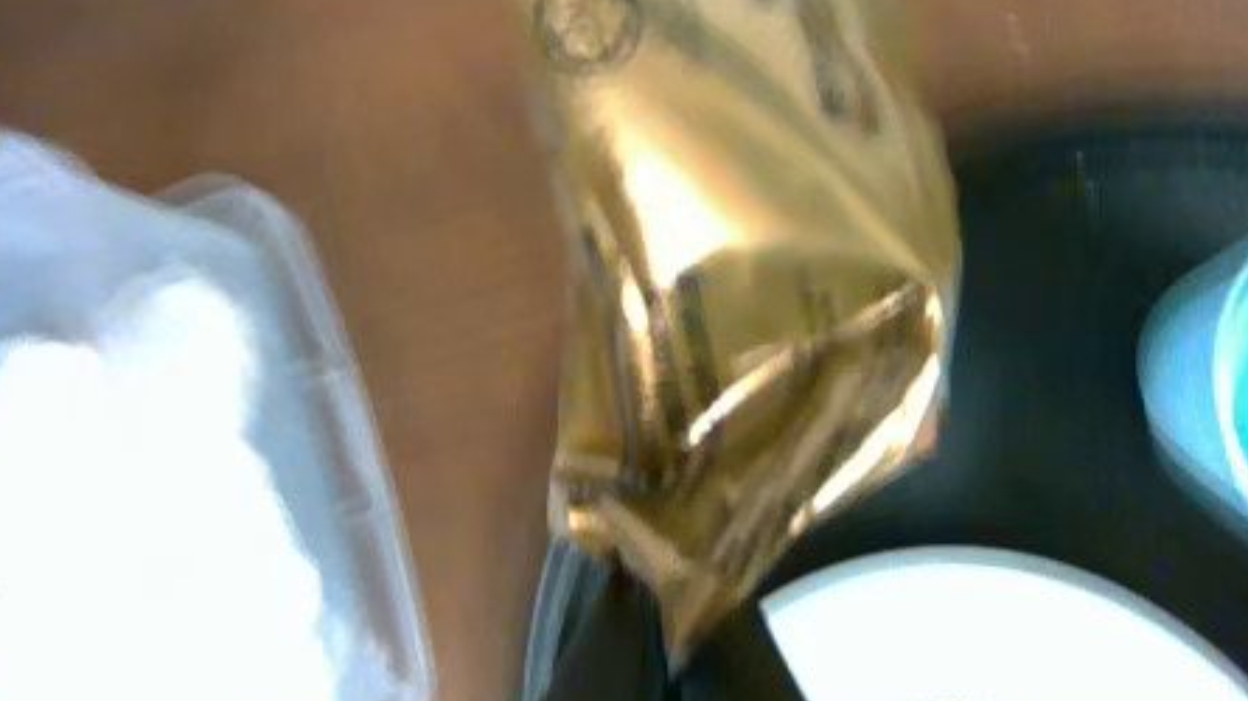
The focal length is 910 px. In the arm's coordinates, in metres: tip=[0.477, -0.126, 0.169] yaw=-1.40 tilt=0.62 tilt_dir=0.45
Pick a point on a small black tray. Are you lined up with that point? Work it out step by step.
Small black tray: pixel (1109, 197)
Going straight down, the gripper lands at: (794, 448)
Gap right in the picture ≈ 0.090 m
Gap up in the picture ≈ 0.072 m
Picture right, in the arm's axes = (cos(yaw), sin(yaw)) = (cos(-1.40), sin(-1.40)) = (0.170, -0.985)
Picture up, in the arm's axes = (-sin(yaw), cos(yaw)) = (0.985, 0.170)
Move = gap right * picture right + gap up * picture up = 0.090 * (0.170, -0.985) + 0.072 * (0.985, 0.170) = (0.086, -0.076) m
Goal = tip + move = (0.477, -0.126) + (0.086, -0.076) = (0.563, -0.202) m
Length of the move = sqrt(0.086^2 + (-0.076)^2) = 0.115 m
Lined up (within 0.02 m)? 0.115 >= 0.02, so no
